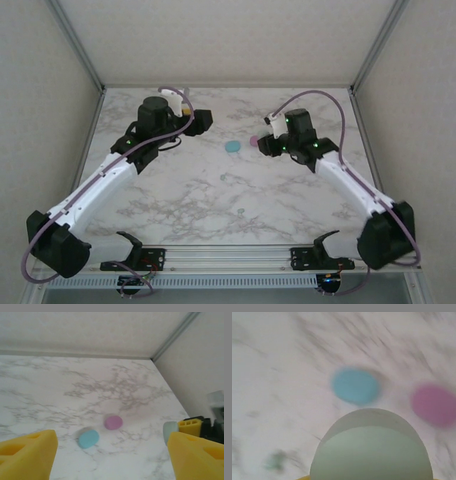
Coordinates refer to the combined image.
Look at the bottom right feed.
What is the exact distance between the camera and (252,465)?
11.98 inches

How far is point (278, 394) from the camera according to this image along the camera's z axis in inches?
13.19

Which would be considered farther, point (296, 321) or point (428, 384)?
point (296, 321)

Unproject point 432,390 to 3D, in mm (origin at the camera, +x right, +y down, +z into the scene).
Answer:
(102, -6, 258)

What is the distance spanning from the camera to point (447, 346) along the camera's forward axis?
29.7 centimetres

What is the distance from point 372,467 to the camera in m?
0.069

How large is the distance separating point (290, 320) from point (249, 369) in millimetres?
102

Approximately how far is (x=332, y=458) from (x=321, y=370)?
26.8 centimetres

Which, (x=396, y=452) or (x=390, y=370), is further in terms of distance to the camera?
(x=390, y=370)

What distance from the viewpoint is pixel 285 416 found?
0.319 metres

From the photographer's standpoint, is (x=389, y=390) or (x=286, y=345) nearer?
(x=389, y=390)

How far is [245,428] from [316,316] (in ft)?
0.640

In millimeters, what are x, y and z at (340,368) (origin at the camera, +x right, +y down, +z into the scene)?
(-5, -39, 327)

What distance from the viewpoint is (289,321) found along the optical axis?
38.4 cm

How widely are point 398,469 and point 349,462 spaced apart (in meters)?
0.015

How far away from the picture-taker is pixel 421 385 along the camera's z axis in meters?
0.286

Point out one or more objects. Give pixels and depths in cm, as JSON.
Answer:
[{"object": "blue case", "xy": [355, 386], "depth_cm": 28.4}, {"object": "mint green charging case", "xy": [372, 476], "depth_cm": 6.9}, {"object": "pink case", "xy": [437, 405], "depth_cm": 25.0}]

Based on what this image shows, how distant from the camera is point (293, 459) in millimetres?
293
